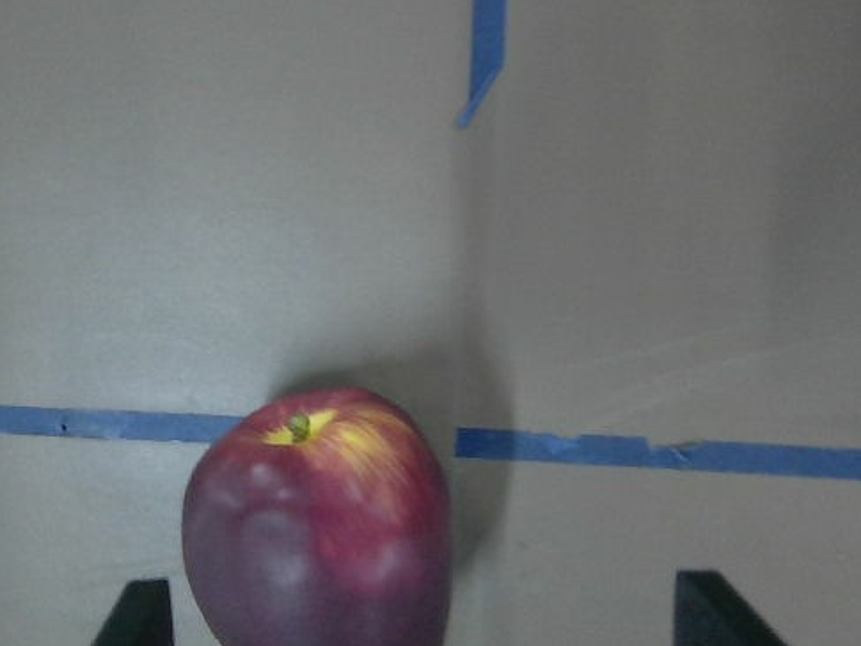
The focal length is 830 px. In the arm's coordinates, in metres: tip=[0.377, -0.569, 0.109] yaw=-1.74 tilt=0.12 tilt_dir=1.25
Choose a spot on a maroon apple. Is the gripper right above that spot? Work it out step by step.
Maroon apple: at (315, 508)
Spot straight below the gripper: (428, 495)
Offset right in the picture ~ -0.029 m
Offset up in the picture ~ -0.001 m
Picture right, in the arm's axes = (cos(yaw), sin(yaw)) = (cos(-1.74), sin(-1.74)) = (-0.168, -0.986)
Picture up, in the arm's axes = (-sin(yaw), cos(yaw)) = (0.986, -0.168)
Move = offset right * picture right + offset up * picture up = -0.029 * (-0.168, -0.986) + (-0.001) * (0.986, -0.168) = (0.004, 0.029) m
New position = tip + move = (0.377, -0.569) + (0.004, 0.029) = (0.381, -0.540) m
Distance to move = sqrt(0.004**2 + 0.029**2) = 0.029 m
Lined up (within 0.02 m)? 0.029 >= 0.02, so no
